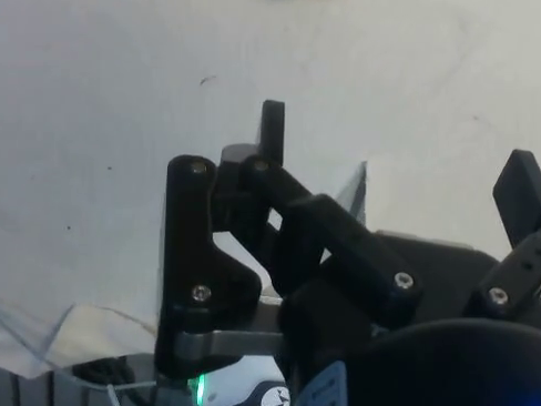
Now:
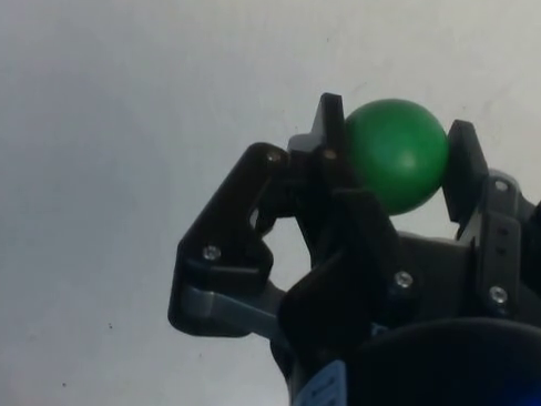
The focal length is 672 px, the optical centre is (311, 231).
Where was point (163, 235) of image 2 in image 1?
[152, 70]
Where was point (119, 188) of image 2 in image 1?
[102, 15]
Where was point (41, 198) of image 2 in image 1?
[25, 27]
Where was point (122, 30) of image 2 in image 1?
out of view
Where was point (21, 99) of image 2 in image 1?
out of view
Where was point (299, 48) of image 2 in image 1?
out of view
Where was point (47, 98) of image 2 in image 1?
out of view
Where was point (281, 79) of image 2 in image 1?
out of view
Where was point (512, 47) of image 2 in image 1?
out of view
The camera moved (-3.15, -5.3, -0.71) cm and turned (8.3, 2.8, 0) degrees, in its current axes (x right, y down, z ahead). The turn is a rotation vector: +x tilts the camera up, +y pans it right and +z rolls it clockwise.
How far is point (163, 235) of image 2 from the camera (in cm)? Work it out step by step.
In image 1: (152, 70)
Lens distortion: small
With the camera's turn undone = (152, 70) rotated by (-8.3, -2.8, 0) degrees = (121, 169)
Parallax in y = 169 − 235 = -66 px
Pixels from centre = 169 − 231 = -62 px
Depth = (focal length × move down − pixels from centre × move ahead) / parallax = (672 × (-5.3) − (-62) × (-0.71)) / (-66) = (-3561.6 − 44.02) / (-66) = -3605.62 / (-66) = 54.6 cm
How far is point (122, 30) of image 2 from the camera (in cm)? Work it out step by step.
In image 1: out of view, so can't triangulate
Depth ≈ 46.0 cm
